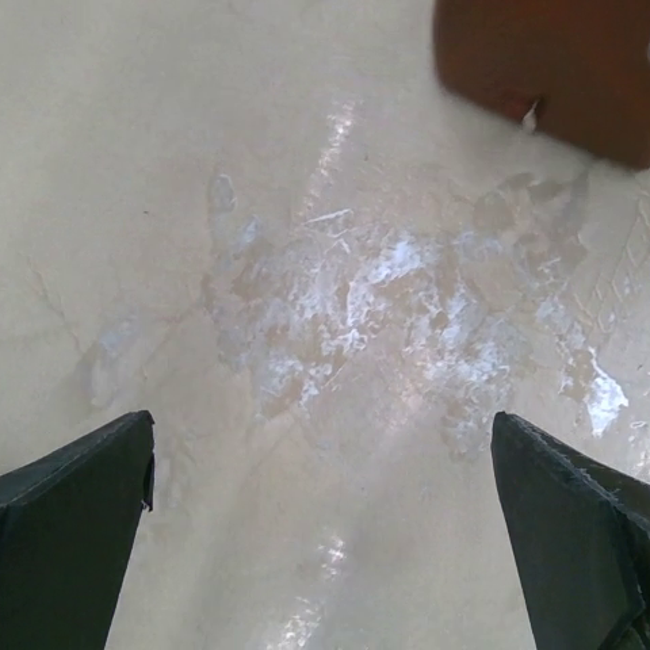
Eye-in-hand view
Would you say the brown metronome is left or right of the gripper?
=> right
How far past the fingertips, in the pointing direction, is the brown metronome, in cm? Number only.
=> 12.7
